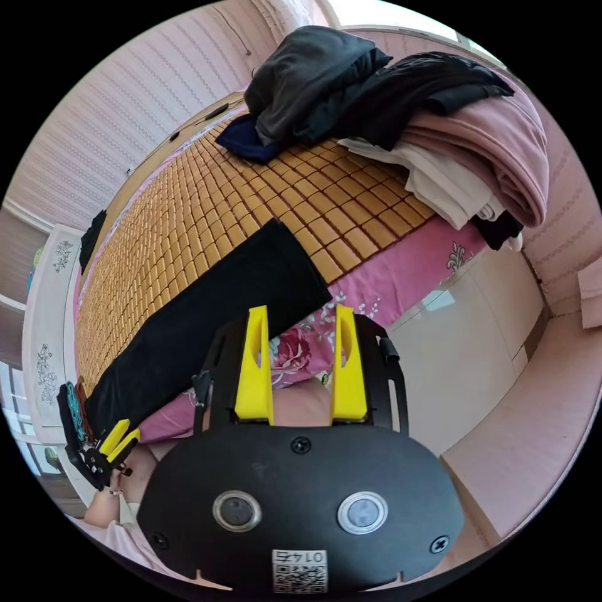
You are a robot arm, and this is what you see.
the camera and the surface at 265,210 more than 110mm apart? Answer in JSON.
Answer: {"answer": true}
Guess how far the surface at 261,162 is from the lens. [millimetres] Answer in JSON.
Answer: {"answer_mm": 256}
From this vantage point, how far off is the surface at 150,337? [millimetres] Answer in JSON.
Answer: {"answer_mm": 245}
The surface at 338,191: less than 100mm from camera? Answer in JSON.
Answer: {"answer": false}
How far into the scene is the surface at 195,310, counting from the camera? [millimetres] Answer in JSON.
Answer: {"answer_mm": 225}
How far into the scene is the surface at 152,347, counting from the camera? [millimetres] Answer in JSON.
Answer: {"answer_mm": 241}
